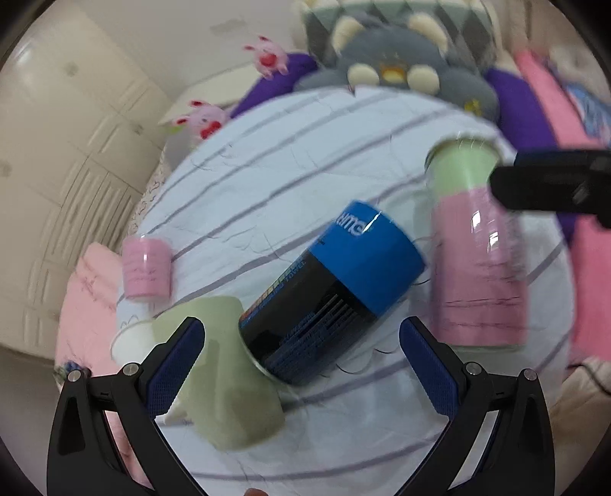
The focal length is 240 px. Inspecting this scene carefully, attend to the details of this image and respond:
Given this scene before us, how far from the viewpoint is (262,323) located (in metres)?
0.126

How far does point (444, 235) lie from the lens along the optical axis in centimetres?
11.4

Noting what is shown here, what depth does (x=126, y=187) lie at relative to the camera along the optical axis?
4.514ft

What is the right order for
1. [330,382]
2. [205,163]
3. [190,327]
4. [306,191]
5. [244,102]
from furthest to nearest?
[244,102]
[205,163]
[306,191]
[330,382]
[190,327]

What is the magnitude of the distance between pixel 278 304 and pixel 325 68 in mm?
875

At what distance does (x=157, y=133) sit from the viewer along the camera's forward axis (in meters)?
1.468

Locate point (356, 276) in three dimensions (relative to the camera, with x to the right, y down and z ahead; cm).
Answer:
(2.7, 1.2, 11.1)

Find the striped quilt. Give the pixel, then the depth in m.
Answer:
[290,160], 0.243 m

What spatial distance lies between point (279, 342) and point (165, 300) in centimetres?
18.4

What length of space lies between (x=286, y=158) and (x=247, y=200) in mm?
63

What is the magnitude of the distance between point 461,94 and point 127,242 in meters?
0.762

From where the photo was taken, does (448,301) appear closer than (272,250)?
Yes

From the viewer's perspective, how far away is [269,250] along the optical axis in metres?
0.213

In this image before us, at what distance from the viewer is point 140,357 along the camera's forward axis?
6.06 inches

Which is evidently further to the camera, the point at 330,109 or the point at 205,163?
the point at 205,163

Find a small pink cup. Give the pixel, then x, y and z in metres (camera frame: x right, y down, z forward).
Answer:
(147, 267), at (-0.161, 0.017, 0.209)

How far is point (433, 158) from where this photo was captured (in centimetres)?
13.0

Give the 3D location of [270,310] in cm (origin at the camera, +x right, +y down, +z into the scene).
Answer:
(-1.6, 3.2, 12.5)

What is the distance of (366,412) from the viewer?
0.136m

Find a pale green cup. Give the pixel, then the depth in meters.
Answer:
(229, 378), 0.128 meters
